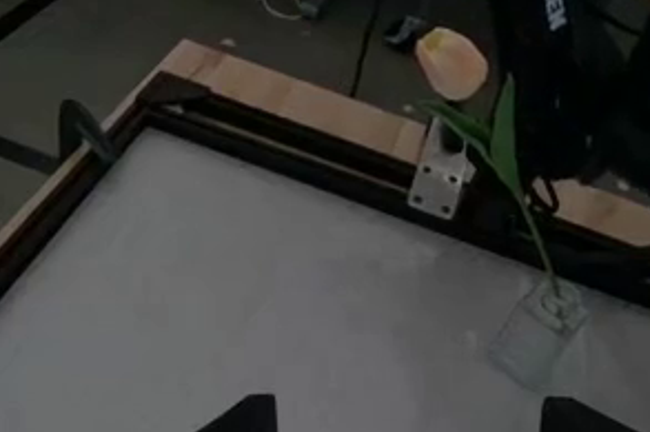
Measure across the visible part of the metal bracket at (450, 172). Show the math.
Real size ≈ 5.6 cm
Endpoints: (420, 163), (471, 178)
Size in the image = √((471 − 420)² + (178 − 163)²) = 53 px
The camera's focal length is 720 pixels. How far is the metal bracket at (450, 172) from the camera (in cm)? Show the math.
Distance from the camera = focal length × real size / size in the image = 720 × 5.6 / 53 = 76.1 cm
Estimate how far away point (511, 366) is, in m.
0.632
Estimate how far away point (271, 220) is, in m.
0.696
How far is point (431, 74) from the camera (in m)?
0.407
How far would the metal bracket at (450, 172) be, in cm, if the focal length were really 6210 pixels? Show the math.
Distance from the camera = focal length × real size / size in the image = 6210 × 5.6 / 53 = 656.2 cm
